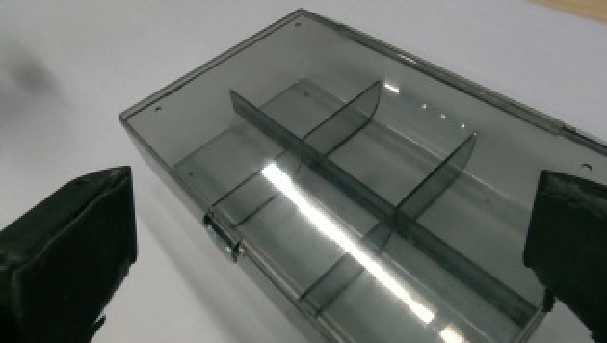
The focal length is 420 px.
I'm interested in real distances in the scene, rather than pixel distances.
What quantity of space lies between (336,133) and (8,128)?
0.231 metres

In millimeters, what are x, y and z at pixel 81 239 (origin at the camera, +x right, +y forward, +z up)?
(-36, 66, -11)

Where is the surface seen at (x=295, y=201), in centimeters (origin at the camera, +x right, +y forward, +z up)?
(-0.4, 21.7, -1.5)

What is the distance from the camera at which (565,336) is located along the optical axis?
165 millimetres

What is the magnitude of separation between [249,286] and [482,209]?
11.5 centimetres

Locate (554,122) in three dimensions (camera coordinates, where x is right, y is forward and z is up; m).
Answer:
(0.099, 0.168, 0.020)

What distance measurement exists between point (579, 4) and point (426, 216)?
263mm

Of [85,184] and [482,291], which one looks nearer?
[85,184]

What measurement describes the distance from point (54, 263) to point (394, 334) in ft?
0.467

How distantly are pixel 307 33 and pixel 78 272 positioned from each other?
8.09 inches

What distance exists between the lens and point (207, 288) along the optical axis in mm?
191

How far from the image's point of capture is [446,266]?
0.597 feet

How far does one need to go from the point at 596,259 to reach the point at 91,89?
0.314 meters

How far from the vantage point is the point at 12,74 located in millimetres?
326

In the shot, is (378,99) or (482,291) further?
(378,99)

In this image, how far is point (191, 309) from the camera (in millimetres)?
186

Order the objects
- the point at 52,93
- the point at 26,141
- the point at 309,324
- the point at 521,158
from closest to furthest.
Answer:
1. the point at 309,324
2. the point at 521,158
3. the point at 26,141
4. the point at 52,93

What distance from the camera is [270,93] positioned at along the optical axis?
26.2cm

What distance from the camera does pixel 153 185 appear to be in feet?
0.764

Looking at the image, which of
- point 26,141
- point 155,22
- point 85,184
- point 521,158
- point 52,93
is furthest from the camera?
point 155,22

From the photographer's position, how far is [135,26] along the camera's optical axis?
35.0cm

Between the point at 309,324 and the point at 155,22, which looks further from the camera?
the point at 155,22

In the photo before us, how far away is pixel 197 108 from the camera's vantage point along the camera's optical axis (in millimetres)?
221
